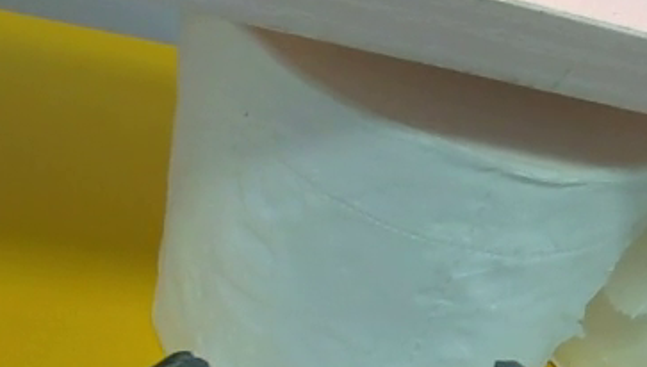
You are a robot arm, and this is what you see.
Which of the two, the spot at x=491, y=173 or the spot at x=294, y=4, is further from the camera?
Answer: the spot at x=491, y=173
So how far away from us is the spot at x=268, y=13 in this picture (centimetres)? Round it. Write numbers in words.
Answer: eleven centimetres
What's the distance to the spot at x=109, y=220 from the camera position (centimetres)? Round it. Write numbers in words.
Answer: twenty-four centimetres
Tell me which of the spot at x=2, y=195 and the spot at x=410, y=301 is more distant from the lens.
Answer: the spot at x=2, y=195
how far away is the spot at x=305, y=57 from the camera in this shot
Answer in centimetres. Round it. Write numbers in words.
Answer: thirteen centimetres
